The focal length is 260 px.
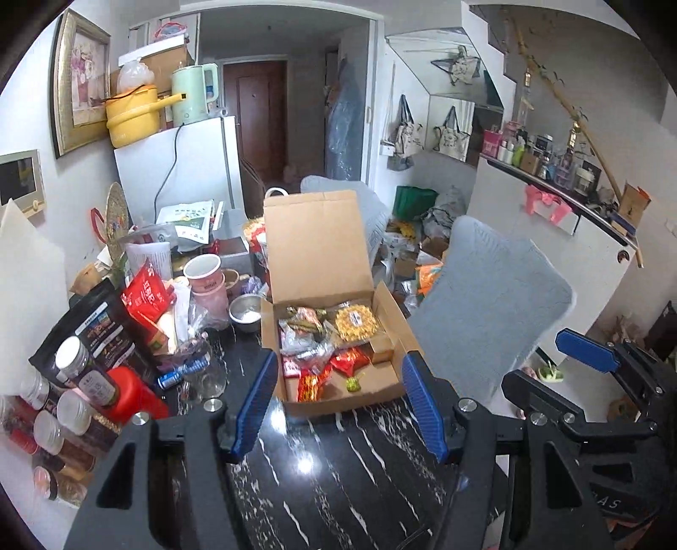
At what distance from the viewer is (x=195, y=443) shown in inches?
2.30

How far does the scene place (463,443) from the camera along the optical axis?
0.063m

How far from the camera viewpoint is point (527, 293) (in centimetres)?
57.0

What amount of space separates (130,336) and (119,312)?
2.08 inches

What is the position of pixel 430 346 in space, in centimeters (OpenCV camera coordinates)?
(30.1, 19.6, 79.3)

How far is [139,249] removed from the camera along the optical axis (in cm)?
49.3

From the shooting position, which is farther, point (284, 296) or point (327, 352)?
point (284, 296)

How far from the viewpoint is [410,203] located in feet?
7.042

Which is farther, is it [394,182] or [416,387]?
[394,182]

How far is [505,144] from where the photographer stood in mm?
1201

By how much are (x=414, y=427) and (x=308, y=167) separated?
330.2 centimetres

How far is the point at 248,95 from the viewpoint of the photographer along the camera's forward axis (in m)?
2.721

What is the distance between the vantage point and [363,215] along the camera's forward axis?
2.458 ft

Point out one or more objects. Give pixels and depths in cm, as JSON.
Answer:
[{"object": "open cardboard box", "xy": [315, 249], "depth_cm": 57.6}, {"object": "black marble table", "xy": [339, 487], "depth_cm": 33.9}]

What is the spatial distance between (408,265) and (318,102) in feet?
7.396

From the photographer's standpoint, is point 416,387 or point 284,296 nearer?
point 416,387

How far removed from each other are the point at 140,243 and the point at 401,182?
210.0 centimetres

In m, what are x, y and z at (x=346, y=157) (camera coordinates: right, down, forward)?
(0.076, -1.081, 1.999)
